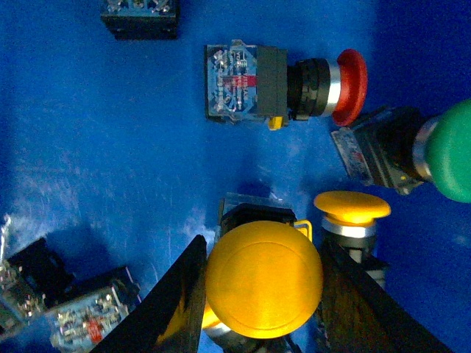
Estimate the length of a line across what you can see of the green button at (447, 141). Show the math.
Actual size ≈ 3.1 cm
Edge pixels: (447, 110), (447, 197)
Size in the image = 197 − 110 = 87 px
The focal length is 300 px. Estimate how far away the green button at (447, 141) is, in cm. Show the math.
Distance from the camera = focal length × actual size / size in the image = 300 × 3.1 / 87 = 10.7 cm
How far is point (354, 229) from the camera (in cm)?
14.6
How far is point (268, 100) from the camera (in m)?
0.14
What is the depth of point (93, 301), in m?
0.14
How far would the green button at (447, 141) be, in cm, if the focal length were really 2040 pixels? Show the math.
Distance from the camera = focal length × actual size / size in the image = 2040 × 3.1 / 87 = 72.7 cm
